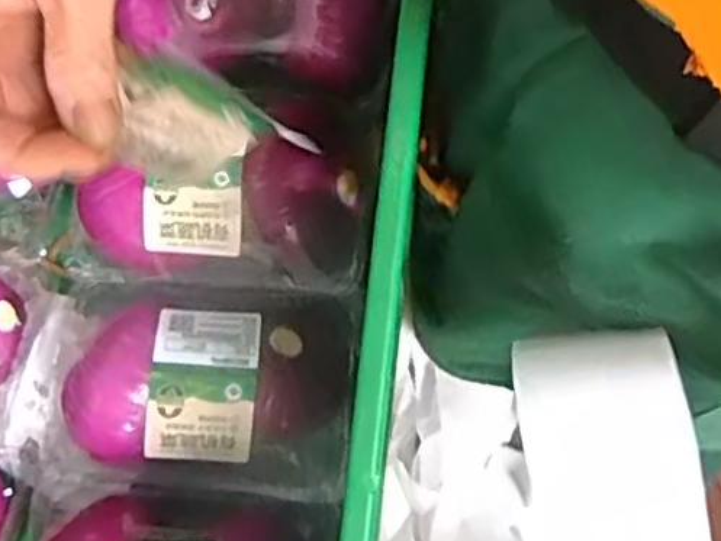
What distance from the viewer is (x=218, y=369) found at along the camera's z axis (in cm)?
45.2

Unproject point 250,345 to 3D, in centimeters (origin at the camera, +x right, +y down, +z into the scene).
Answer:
(-6.0, 3.9, 46.4)

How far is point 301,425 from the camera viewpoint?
471 mm

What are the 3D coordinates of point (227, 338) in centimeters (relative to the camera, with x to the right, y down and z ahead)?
(-7.2, 3.5, 46.4)

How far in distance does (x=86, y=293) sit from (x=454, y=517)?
77.3 cm

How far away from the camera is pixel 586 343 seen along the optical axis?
1.105 ft

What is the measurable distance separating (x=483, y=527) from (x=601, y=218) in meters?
0.905

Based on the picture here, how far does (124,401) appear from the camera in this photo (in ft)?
1.462

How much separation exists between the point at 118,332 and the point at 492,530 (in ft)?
2.714

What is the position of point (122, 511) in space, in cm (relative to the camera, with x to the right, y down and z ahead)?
(-12.6, 12.5, 46.3)

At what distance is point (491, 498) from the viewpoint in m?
1.165

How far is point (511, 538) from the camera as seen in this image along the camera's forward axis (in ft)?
3.813

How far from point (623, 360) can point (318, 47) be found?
9.72 inches

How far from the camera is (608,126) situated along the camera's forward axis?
0.979 ft

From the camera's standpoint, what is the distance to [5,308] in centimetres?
49.3

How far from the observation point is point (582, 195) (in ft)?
1.071
